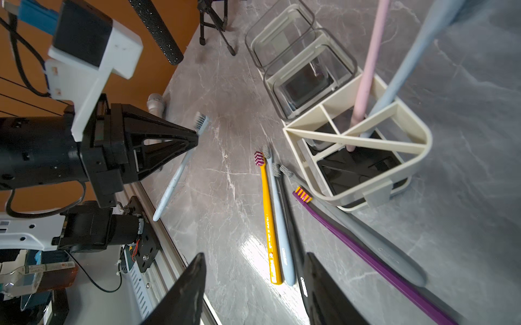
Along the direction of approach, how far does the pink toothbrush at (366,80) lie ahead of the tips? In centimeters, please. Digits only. 8.6
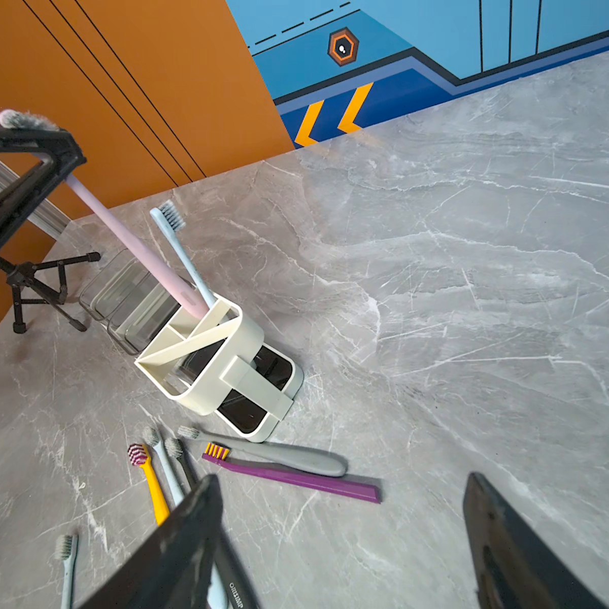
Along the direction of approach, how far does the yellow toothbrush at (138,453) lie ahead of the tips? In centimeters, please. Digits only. 18.4
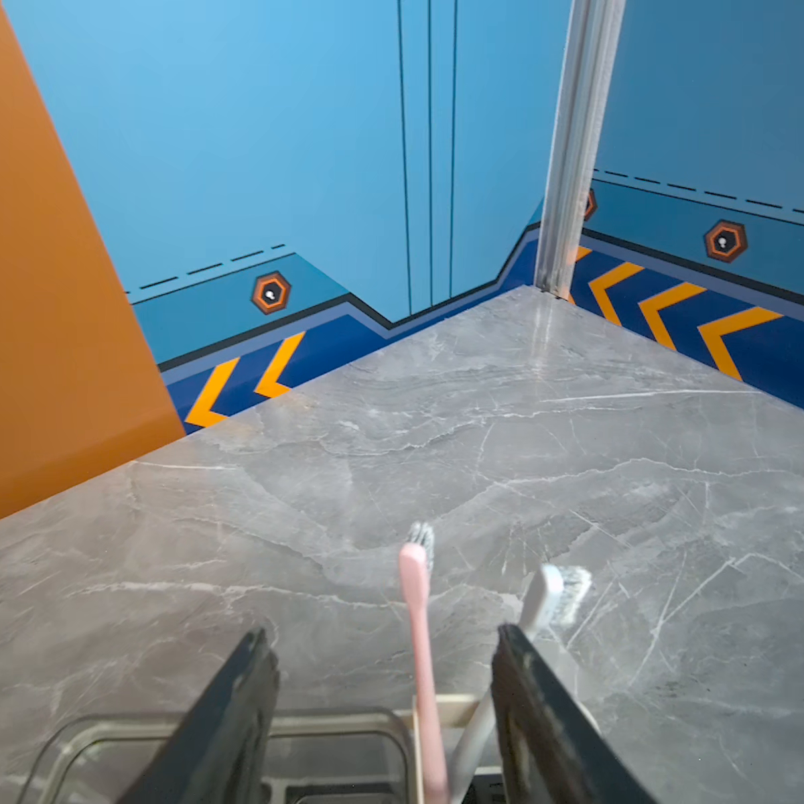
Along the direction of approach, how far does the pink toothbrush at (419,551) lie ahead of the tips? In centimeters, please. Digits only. 5.5
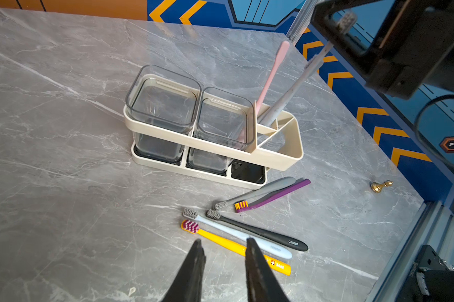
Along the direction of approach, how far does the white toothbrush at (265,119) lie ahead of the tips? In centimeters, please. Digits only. 17.6
